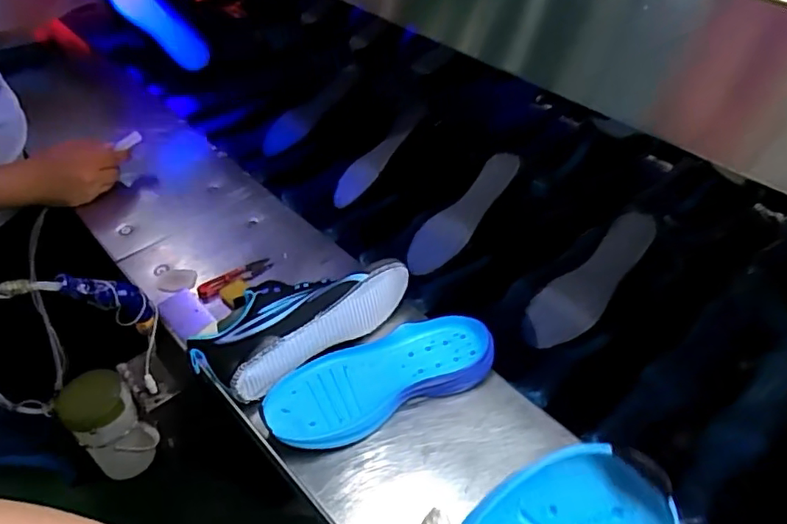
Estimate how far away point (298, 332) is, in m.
0.589
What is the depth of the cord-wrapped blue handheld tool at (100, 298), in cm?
62.0
